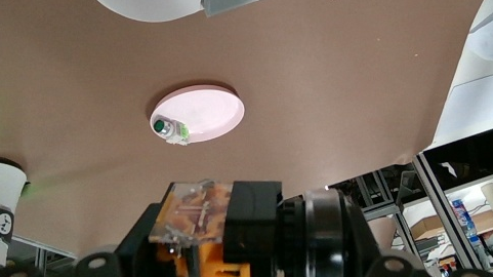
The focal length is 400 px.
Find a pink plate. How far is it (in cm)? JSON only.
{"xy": [209, 110], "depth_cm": 78.0}
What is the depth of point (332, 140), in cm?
106.8
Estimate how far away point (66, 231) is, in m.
1.074
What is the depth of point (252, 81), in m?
0.761
